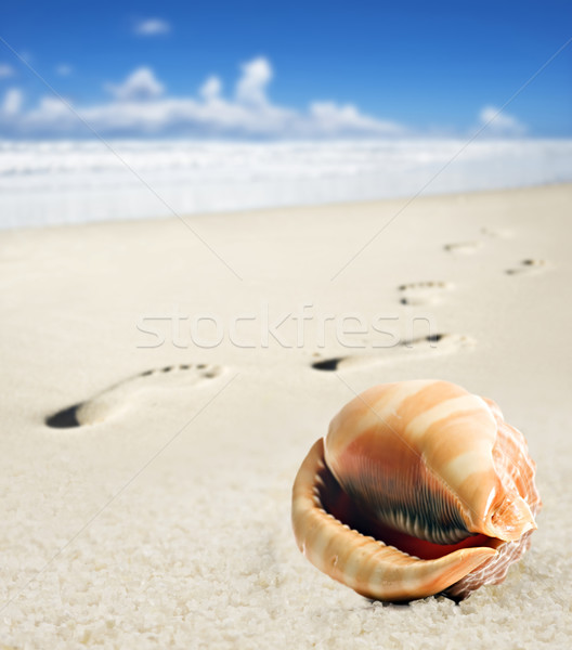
front-most of the spot at pixel (451, 412), the spot at pixel (270, 407): spot at pixel (451, 412)
direct distance the spot at pixel (116, 548)–the sea shell at (416, 493) (inches): 4
the sea shell at (416, 493) depth (from camera) (inches): 12
depth at the spot at pixel (222, 518) (inches): 13
the spot at pixel (116, 548) observed depth (inches): 13
